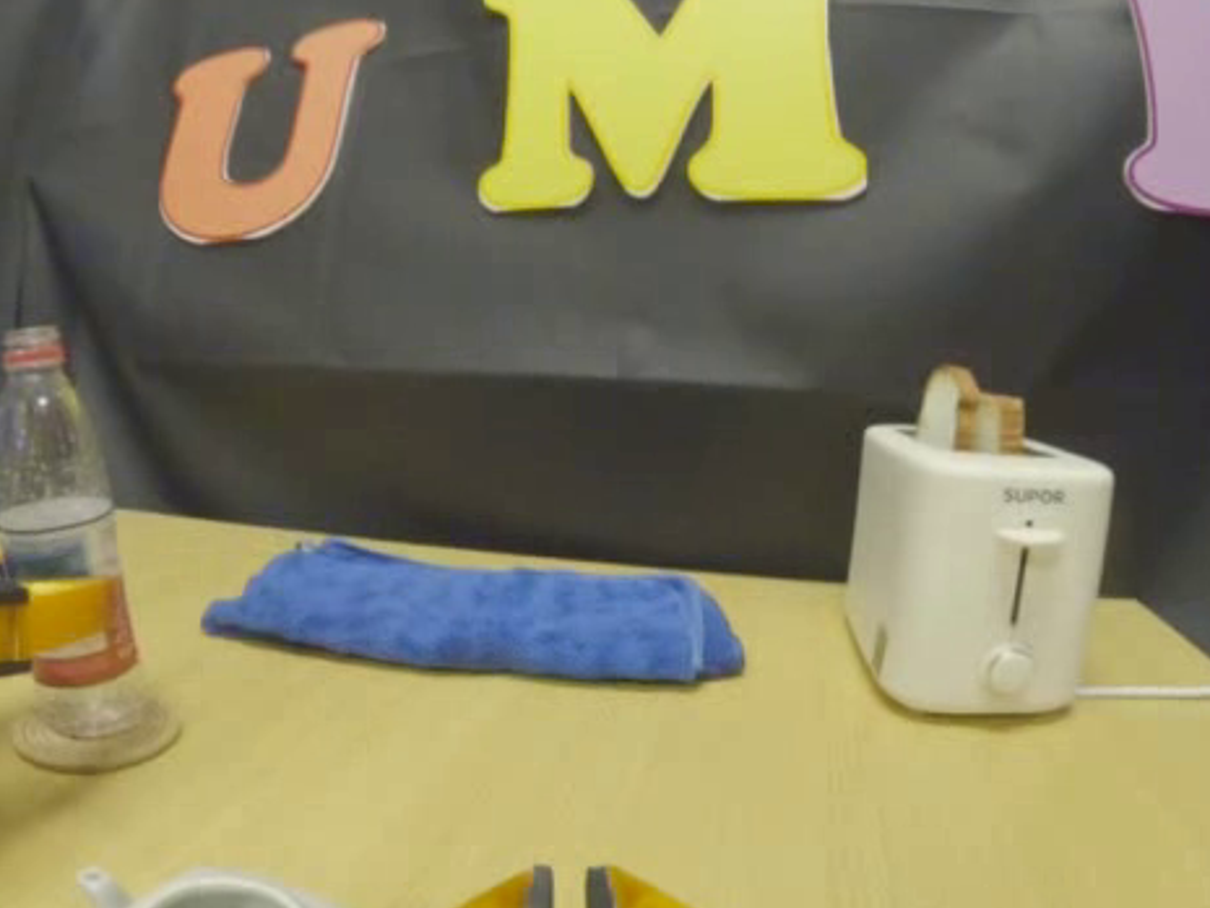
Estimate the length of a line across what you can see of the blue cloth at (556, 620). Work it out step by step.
True span ≈ 35.0 cm
Opposite edges: (242, 590), (735, 638)
Span in the image = √((735 − 242)² + (638 − 590)²) = 495 px
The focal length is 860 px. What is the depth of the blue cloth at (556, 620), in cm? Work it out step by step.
Depth = focal length × true span / span in the image = 860 × 35.0 / 495 = 60.8 cm
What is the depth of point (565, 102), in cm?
71.8
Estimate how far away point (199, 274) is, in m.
0.981
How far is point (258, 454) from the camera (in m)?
0.997
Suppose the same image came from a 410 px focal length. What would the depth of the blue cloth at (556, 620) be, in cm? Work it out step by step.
Depth = focal length × true span / span in the image = 410 × 35.0 / 495 = 29.0 cm
